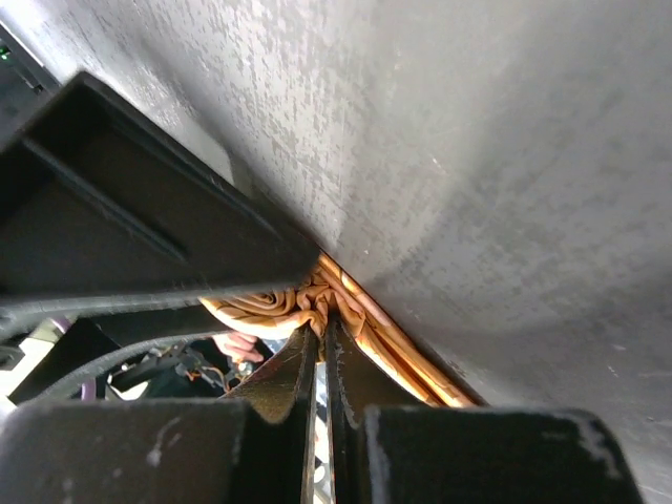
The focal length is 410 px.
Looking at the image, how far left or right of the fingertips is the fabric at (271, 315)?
That's 1.6 cm left.
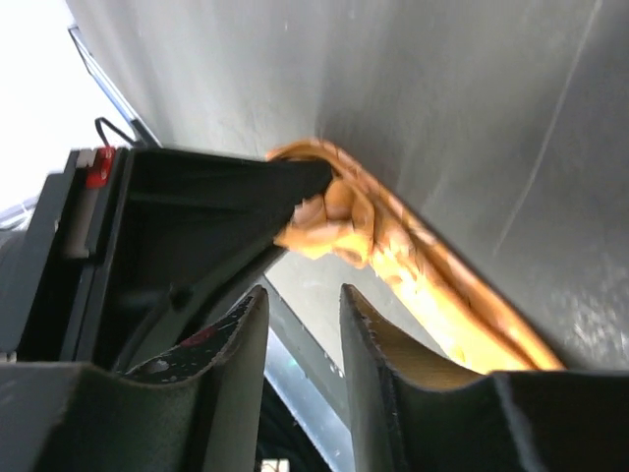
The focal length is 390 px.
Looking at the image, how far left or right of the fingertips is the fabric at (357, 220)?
That's 2.1 cm right.
